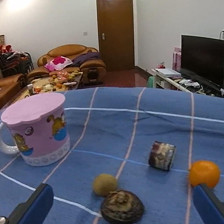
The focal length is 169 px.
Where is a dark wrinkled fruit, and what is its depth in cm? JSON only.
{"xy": [122, 207], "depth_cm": 14.8}
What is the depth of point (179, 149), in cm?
24.0
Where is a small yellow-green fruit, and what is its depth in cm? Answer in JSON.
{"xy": [105, 184], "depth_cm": 17.4}
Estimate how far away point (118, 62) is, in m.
4.066
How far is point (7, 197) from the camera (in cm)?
17.2
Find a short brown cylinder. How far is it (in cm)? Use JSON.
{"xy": [162, 155], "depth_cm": 20.3}
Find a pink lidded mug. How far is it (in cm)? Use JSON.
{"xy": [38, 130], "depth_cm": 19.9}
